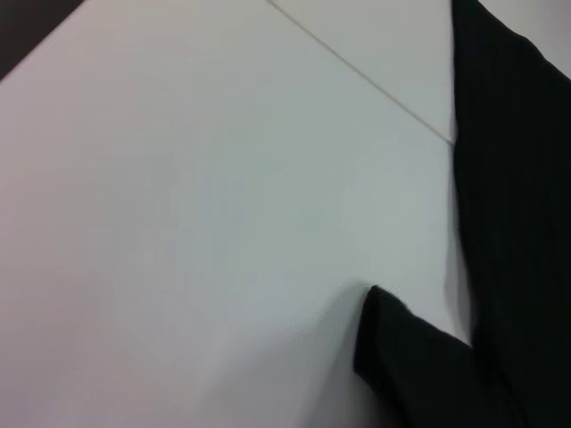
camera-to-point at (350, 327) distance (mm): 266
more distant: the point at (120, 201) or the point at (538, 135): point at (538, 135)
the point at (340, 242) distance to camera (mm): 292
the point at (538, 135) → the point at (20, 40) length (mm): 431
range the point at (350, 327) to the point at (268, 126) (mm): 119
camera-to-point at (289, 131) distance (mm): 312
